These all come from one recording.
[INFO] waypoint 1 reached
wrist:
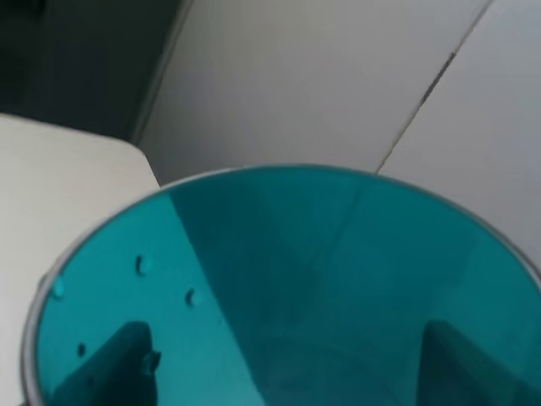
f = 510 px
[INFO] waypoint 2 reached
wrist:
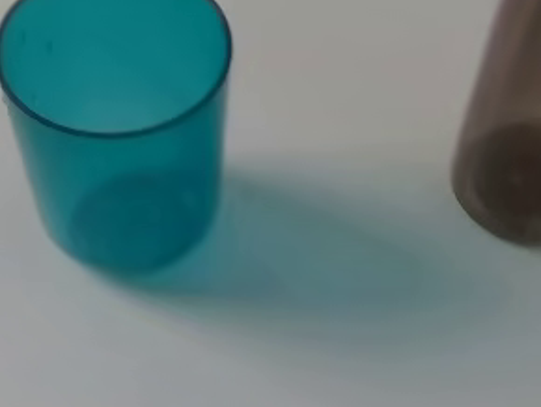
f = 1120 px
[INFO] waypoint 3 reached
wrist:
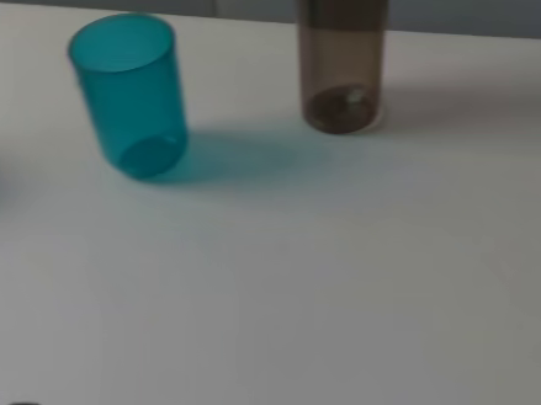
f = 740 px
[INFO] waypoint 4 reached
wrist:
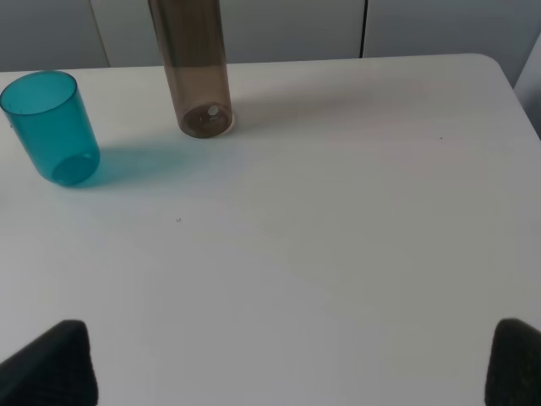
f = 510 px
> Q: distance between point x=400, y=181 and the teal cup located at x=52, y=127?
33.9 cm
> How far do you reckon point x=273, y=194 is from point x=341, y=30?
40.6 cm
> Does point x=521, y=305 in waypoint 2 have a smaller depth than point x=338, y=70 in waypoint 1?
yes
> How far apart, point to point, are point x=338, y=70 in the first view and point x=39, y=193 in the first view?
30.2 cm
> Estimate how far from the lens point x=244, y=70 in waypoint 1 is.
61.3 cm
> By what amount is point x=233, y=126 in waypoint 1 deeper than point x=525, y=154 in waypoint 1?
26.4 cm
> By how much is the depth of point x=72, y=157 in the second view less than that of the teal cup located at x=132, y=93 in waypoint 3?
15.2 cm
